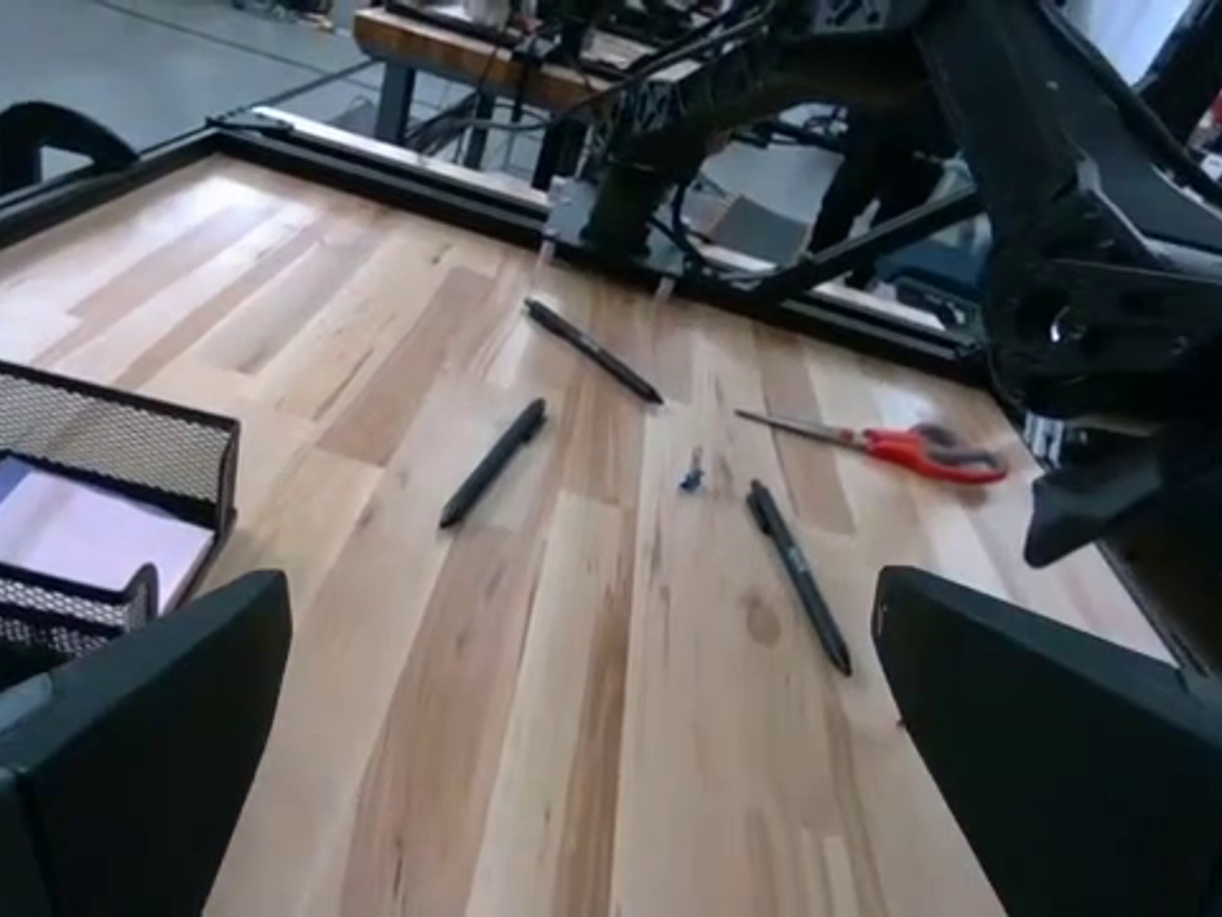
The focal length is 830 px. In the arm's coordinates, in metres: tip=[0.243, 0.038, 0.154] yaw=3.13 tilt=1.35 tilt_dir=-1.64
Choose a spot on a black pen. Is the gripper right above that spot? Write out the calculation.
Black pen: pixel (762, 508)
Where the gripper would land: below the image
Offset right in the image ≈ 0.173 m
Offset up in the image ≈ 0.301 m
Image right, in the arm's axes = (cos(yaw), sin(yaw)) = (cos(3.13), sin(3.13)) = (-1.000, 0.012)
Image up, in the arm's axes = (-sin(yaw), cos(yaw)) = (-0.012, -1.000)
Move = offset right × image right + offset up × image up = 0.173 × (-1.000, 0.012) + 0.301 × (-0.012, -1.000) = (-0.177, -0.299) m
New position = tip + move = (0.243, 0.038) + (-0.177, -0.299) = (0.066, -0.261) m
Distance to move = √((-0.177)² + (-0.299)²) = 0.347 m
Lined up (within 0.02 m)? 0.347 ≥ 0.02, so no
